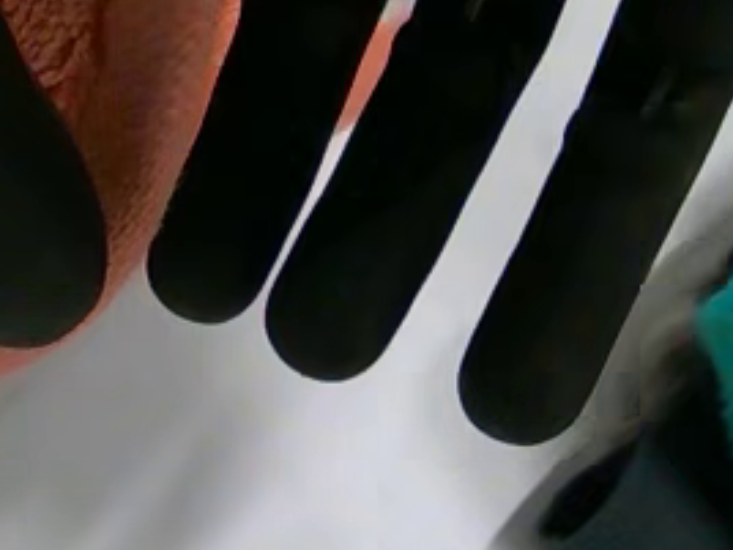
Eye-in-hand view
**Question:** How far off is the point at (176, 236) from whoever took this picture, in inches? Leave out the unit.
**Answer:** 5.3

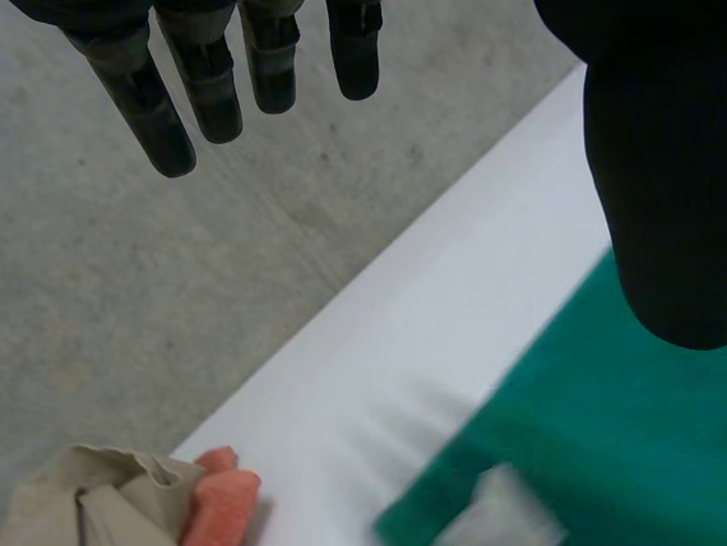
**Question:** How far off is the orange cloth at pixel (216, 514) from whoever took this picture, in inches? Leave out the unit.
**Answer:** 12.2

